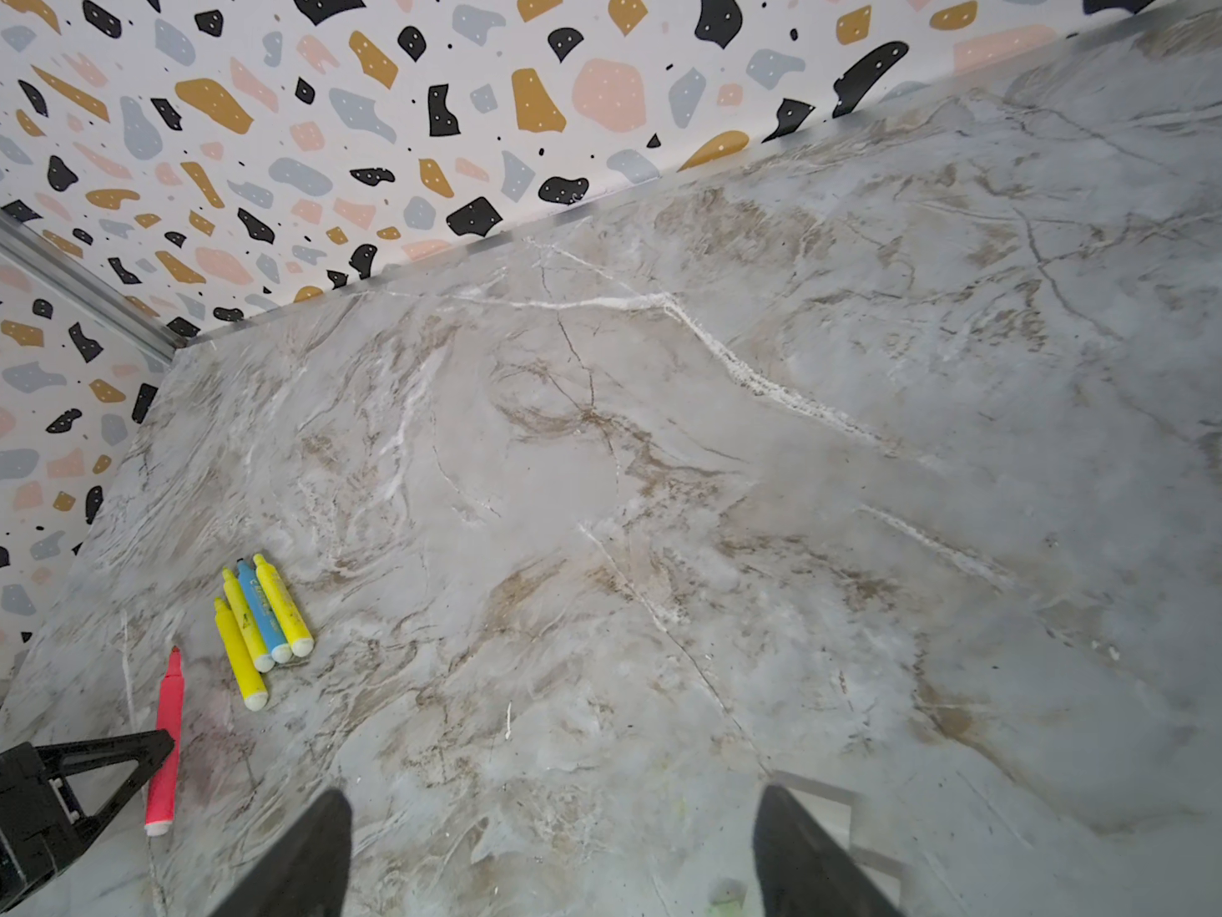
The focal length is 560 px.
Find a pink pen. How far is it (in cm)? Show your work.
Position in the image: (172, 691)
Endpoints: (157, 835), (177, 647)
Span in the image = √((177 − 157)² + (835 − 647)²) = 189 px
True span ≈ 14.2 cm
Depth = focal length × true span ÷ span in the image = 560 × 14.2 ÷ 189 = 42.1 cm
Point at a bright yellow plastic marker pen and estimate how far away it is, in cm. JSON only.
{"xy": [284, 607], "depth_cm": 43.6}
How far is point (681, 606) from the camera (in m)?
0.31
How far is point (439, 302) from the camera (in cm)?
53.9
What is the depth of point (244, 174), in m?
0.57
